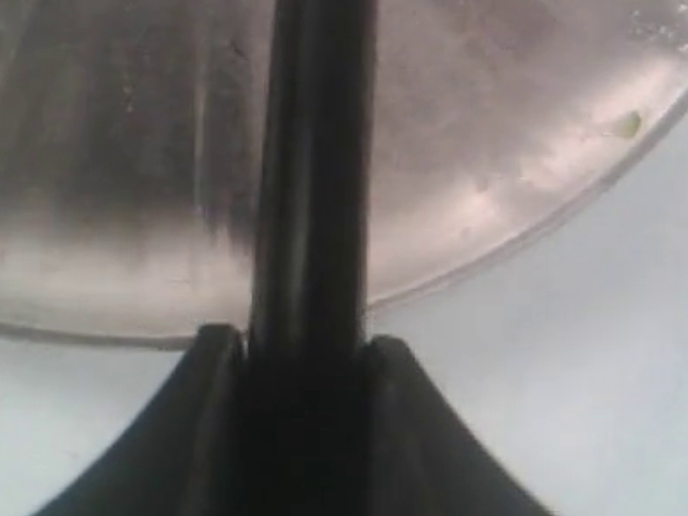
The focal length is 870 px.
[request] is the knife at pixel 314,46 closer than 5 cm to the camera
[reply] Nope
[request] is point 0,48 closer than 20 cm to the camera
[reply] Yep
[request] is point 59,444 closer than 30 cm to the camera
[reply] Yep
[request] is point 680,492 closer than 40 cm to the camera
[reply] Yep
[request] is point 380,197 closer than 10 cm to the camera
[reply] Nope
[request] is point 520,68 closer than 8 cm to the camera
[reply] Nope
